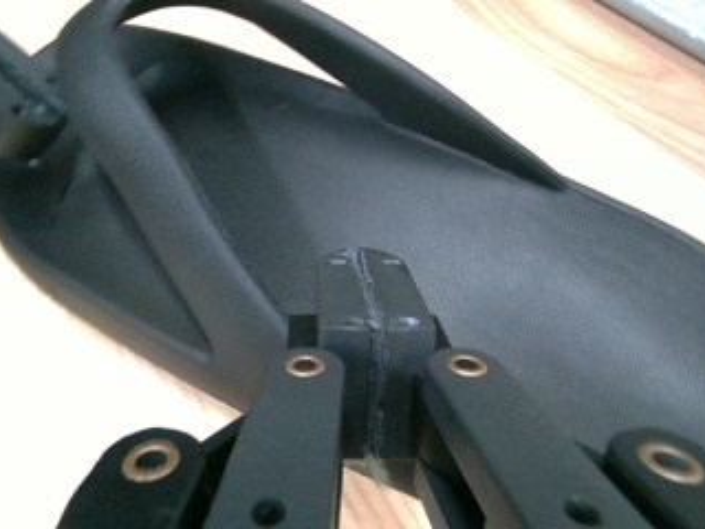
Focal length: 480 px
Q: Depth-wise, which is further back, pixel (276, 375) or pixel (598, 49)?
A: Pixel (598, 49).
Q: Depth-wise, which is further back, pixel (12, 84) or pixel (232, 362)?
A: Pixel (12, 84).
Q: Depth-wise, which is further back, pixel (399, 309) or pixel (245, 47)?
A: Pixel (245, 47).
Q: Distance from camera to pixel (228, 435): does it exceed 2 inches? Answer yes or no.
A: Yes.
